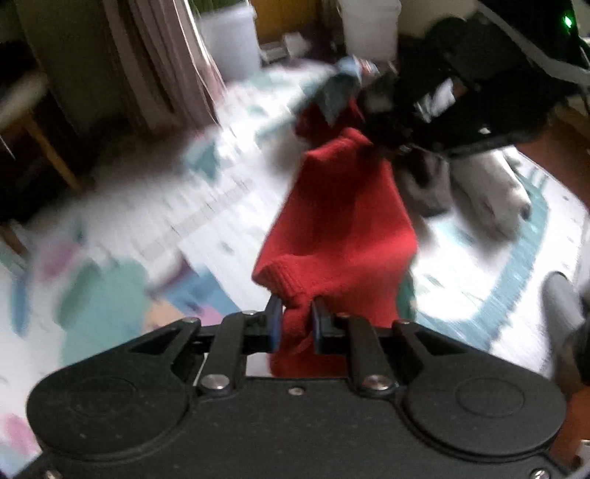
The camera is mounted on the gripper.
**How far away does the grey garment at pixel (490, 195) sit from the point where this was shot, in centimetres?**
Approx. 45.9 centimetres.

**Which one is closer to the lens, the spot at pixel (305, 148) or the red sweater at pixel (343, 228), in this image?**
The red sweater at pixel (343, 228).

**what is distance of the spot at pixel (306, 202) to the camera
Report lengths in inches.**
Approx. 7.3 inches.

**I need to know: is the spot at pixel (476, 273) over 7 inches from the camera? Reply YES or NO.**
YES.

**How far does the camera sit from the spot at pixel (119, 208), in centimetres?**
Approx. 69.1 centimetres.

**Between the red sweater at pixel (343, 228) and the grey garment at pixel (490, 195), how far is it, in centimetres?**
Approx. 47.0 centimetres.

